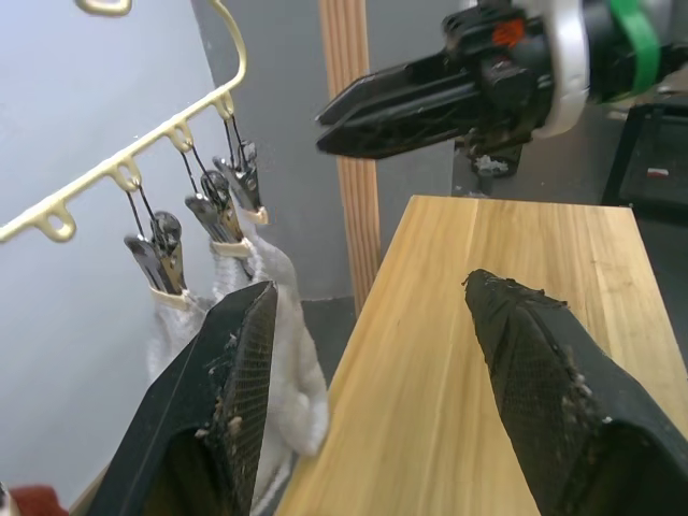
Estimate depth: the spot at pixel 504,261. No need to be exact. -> approx. 48 centimetres
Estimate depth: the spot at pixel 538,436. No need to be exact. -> approx. 7 centimetres
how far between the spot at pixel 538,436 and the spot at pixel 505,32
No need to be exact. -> approx. 16 centimetres
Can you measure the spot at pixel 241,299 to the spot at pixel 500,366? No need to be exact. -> approx. 5 centimetres
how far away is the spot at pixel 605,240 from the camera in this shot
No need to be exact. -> approx. 49 centimetres
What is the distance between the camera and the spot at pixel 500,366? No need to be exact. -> approx. 8 centimetres
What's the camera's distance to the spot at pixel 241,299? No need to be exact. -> approx. 9 centimetres
